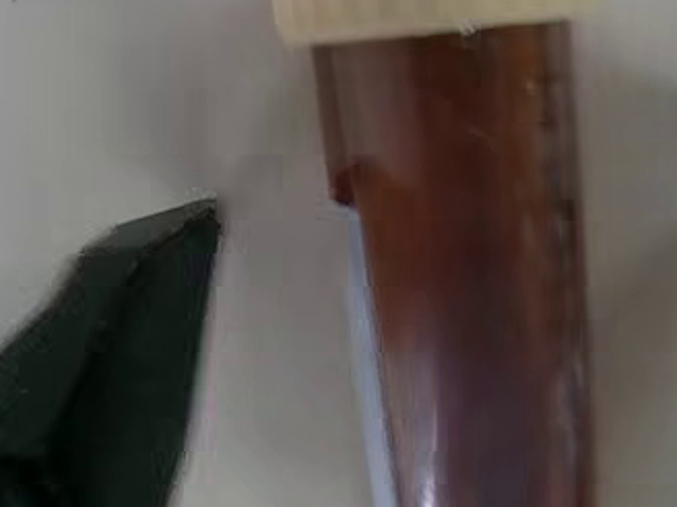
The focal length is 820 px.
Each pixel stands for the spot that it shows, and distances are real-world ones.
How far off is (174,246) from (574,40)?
0.173ft

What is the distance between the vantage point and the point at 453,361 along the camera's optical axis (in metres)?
0.087

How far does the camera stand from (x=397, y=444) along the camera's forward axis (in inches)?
3.75

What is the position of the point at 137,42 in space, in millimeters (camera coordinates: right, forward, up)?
(-24, 99, 26)

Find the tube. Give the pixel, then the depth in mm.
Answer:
(469, 310), 85 mm

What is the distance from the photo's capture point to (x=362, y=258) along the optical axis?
8.9 centimetres

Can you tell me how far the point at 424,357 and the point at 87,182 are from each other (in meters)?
0.048

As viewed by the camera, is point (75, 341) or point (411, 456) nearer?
point (75, 341)

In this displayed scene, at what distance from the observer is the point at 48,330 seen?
0.073 m

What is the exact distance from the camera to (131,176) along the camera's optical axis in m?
0.104

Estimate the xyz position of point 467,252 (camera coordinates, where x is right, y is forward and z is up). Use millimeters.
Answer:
(13, 83, 0)

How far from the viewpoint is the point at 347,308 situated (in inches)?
4.07

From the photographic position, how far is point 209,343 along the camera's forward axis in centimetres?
10.7

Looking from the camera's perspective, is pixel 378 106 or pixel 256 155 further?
pixel 256 155

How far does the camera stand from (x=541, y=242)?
8.4 cm

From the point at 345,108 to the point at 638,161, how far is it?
41 mm
